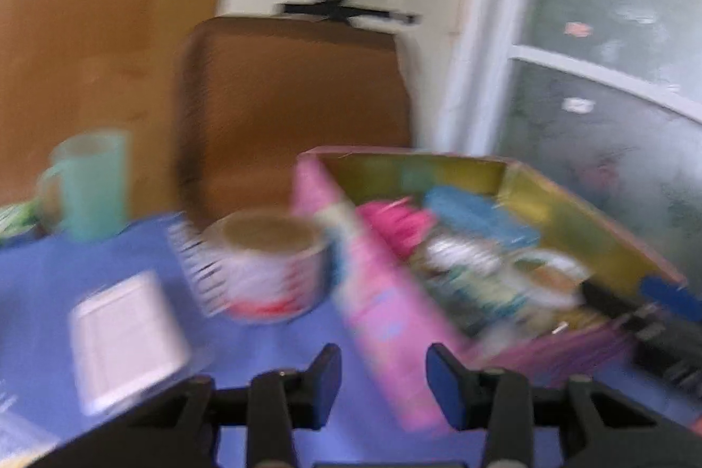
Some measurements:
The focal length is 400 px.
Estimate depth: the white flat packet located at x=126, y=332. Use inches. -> 8.3in
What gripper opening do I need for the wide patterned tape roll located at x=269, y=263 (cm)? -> 7.6cm
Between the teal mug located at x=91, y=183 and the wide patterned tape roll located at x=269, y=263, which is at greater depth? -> the teal mug
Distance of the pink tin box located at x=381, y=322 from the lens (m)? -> 0.248m
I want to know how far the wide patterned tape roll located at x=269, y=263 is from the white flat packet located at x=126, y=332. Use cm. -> 10.9cm
